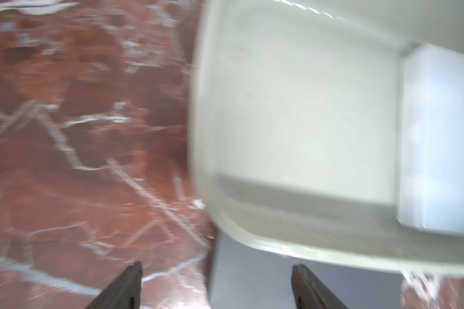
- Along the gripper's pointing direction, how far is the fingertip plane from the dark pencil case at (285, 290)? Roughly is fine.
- ~5cm
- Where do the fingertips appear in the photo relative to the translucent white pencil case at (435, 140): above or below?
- Below
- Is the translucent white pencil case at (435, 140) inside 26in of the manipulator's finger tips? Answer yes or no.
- Yes
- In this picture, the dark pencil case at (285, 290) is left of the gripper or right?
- Right
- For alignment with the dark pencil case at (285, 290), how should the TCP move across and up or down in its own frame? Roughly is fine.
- Right: 6cm; down: 9cm
